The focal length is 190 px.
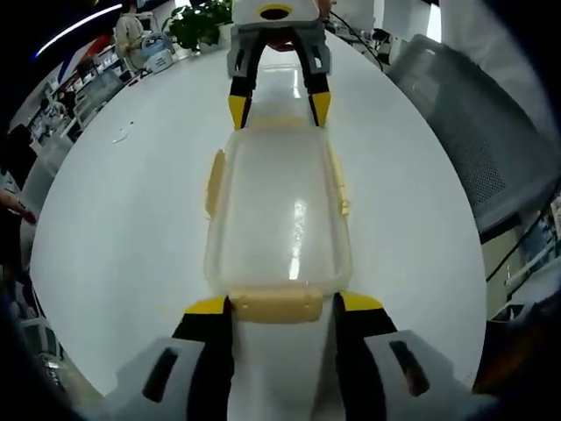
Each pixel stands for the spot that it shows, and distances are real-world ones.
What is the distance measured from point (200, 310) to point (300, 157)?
160 mm

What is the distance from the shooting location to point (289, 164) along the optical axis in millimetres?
179

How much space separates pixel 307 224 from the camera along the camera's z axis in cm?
14.9

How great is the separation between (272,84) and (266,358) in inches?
14.52

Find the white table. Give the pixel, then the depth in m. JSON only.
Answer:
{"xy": [131, 227], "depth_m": 0.155}

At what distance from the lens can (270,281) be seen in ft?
0.42

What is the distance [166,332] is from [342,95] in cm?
37.8

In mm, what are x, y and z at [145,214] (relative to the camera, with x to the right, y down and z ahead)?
(-151, 5, 161)

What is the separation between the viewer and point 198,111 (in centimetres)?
24.4

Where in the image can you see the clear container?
(276, 210)

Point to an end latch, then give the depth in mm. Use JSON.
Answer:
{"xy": [276, 304], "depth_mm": 107}

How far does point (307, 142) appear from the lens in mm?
193

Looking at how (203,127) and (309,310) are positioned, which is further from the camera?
(203,127)

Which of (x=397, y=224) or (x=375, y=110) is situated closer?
(x=397, y=224)

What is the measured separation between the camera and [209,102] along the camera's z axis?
0.844 ft

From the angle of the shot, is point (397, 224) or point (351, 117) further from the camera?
point (351, 117)

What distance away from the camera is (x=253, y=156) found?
0.19m

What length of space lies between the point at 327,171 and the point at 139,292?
21.9 cm

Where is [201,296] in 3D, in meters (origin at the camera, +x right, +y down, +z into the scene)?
(-0.065, 0.068, 0.125)

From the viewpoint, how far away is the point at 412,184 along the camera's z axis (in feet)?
0.54
